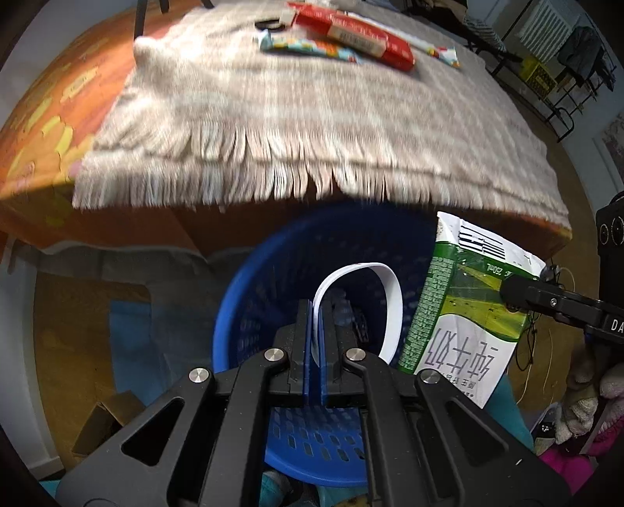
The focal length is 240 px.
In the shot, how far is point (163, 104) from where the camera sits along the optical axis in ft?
0.410

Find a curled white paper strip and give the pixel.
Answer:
(392, 307)

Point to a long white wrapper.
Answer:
(424,45)

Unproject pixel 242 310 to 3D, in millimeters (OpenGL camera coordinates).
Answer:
(-49, -44, -158)

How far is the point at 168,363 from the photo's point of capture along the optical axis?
0.318m

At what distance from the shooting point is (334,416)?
10.00 inches

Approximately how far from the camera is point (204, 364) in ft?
1.082

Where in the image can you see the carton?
(463,312)

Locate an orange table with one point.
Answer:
[51,113]

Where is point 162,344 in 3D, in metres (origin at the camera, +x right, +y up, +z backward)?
(-0.257, -0.168, -0.325)

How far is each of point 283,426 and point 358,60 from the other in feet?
1.171

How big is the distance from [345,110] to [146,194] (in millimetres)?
145

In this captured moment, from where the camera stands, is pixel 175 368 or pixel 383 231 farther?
pixel 175 368

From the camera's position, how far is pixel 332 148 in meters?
0.138

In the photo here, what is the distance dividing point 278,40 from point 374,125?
122mm

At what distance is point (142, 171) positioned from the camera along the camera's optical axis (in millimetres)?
114

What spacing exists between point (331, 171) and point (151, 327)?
39.8 cm

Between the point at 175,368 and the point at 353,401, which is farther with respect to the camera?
the point at 175,368

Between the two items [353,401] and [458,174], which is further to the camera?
[458,174]

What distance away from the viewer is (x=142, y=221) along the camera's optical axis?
172 mm

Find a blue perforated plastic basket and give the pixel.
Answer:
(249, 312)

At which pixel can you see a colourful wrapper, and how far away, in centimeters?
(307, 45), 16.3 centimeters

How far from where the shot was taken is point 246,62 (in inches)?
5.97
